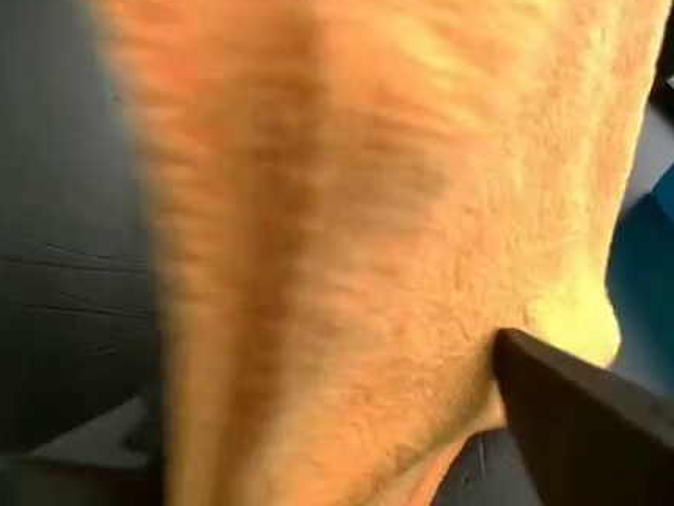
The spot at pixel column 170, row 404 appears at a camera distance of 0.070 metres.
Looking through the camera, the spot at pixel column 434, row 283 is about 0.083 metres away.
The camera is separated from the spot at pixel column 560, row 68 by 0.095 metres.
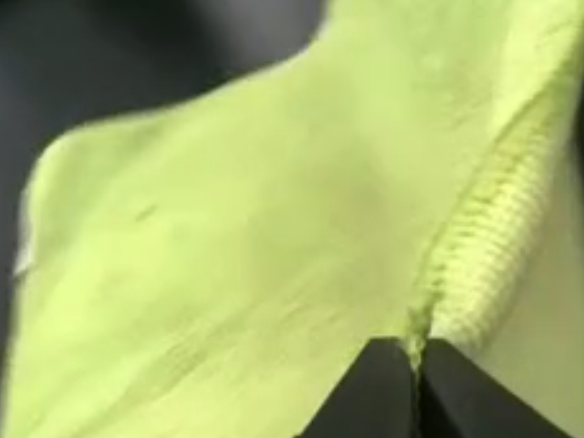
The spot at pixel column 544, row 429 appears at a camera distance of 0.076 metres.
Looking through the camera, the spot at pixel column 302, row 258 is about 0.272 metres away.
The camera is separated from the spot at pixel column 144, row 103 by 0.414 metres.
